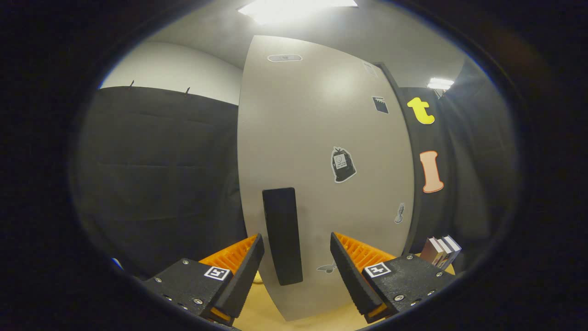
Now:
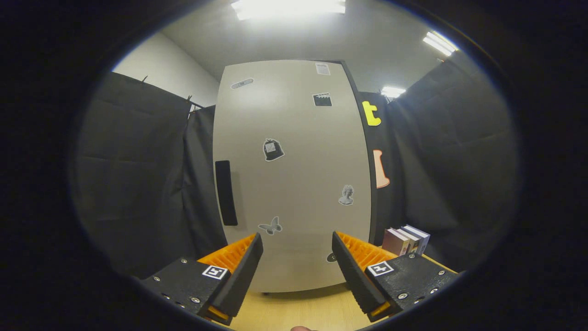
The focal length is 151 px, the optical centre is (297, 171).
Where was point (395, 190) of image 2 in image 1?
[448, 195]
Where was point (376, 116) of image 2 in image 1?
[429, 114]
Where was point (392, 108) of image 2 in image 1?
[444, 104]
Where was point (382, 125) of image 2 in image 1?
[437, 122]
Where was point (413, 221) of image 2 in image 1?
[457, 229]
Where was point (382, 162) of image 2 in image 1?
[437, 165]
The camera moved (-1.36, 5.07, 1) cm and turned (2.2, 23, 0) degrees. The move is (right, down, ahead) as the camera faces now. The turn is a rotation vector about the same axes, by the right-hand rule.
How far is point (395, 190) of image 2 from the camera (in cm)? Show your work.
Same point in image 1: (448, 195)
Lens distortion: too large to triangulate
Depth: about 89.3 cm
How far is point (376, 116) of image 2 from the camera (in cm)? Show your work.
Same point in image 1: (429, 114)
Lens distortion: too large to triangulate
Depth: about 101.5 cm
